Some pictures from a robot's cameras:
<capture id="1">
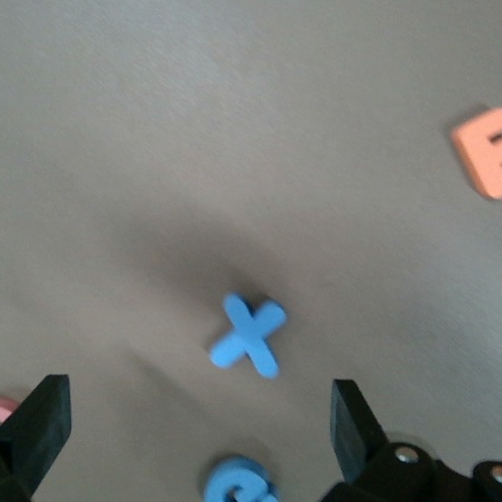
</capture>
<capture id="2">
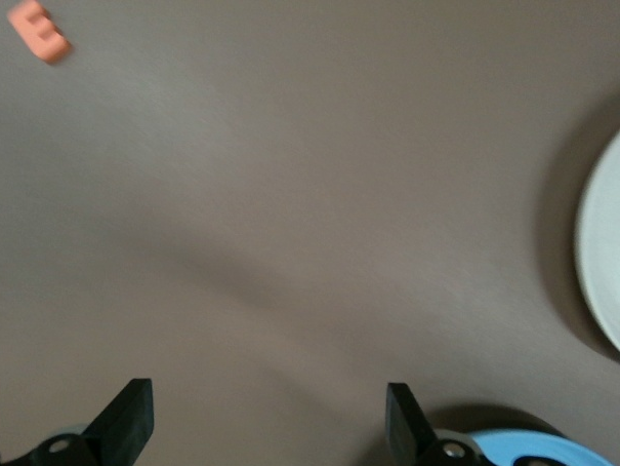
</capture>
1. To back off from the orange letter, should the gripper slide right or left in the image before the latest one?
left
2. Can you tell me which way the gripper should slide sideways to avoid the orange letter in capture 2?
right
